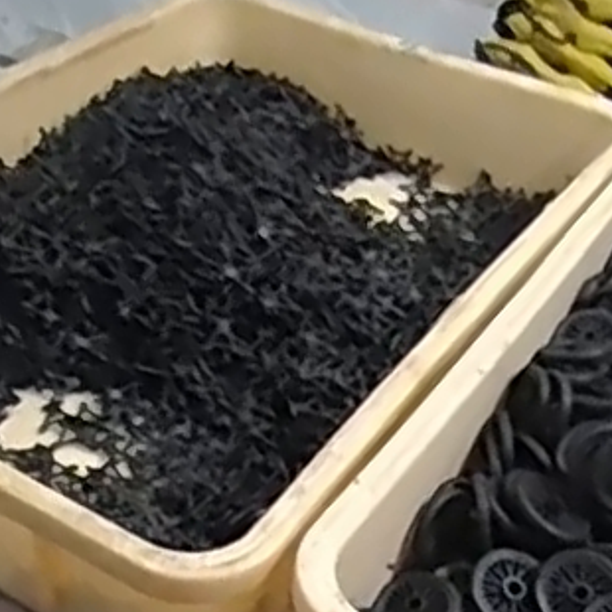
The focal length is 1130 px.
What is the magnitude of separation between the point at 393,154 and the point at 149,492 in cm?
39.8

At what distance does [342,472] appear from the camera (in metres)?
0.459

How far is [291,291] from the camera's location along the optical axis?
625 mm

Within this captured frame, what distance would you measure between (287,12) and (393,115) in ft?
0.358

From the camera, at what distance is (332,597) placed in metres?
0.400

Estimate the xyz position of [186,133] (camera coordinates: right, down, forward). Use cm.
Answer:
(-7.7, -10.9, 73.0)

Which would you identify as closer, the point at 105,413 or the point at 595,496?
the point at 595,496

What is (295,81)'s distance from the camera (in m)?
0.876

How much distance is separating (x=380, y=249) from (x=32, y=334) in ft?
0.677

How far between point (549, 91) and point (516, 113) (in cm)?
2.7

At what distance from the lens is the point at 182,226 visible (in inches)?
25.69

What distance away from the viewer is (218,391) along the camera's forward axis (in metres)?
0.596

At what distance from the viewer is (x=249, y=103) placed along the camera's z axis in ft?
2.708

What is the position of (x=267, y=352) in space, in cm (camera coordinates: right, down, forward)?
(-2.1, 2.5, 60.4)

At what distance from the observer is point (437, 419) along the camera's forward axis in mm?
495

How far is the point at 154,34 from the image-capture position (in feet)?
2.698

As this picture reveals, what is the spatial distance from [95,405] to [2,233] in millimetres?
117

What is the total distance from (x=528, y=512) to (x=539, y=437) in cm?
5.0

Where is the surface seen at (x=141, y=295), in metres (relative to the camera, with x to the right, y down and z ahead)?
(-0.091, -0.006, 0.622)
